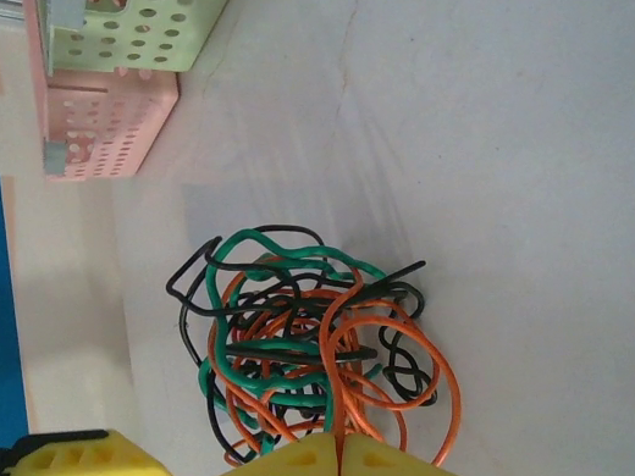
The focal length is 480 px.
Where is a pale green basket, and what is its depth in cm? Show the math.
Pixel: (141, 31)
Edges: (54, 32), (209, 32)
Size in pixels = 209 − 54 = 155 px
True size ≈ 7.8 cm
Depth = focal length × true size ÷ size in pixels = 480 × 7.8 ÷ 155 = 24.2 cm
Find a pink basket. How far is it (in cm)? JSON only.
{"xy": [109, 116], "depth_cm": 33.3}
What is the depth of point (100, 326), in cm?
71.4
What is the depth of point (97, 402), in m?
0.705
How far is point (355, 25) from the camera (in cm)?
16.0
